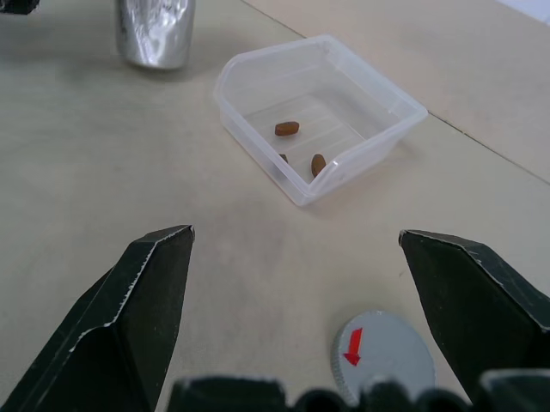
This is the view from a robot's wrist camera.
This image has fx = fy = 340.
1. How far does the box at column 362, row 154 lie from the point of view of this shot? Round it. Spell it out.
twenty centimetres
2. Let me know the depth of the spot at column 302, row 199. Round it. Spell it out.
twenty-one centimetres
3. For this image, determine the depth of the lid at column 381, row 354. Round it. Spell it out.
sixteen centimetres
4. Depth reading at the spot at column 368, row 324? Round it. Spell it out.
seventeen centimetres
